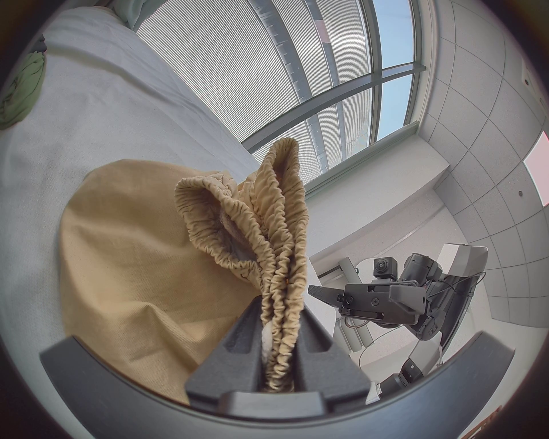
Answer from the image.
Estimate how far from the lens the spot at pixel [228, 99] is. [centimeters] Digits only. 89.7
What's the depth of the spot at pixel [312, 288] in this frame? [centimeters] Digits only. 17.6
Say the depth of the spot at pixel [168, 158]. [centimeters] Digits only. 23.8
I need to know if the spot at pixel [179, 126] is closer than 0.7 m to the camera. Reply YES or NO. YES.
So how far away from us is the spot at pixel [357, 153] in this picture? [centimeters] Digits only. 178.6
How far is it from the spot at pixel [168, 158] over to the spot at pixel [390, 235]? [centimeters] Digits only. 293.4
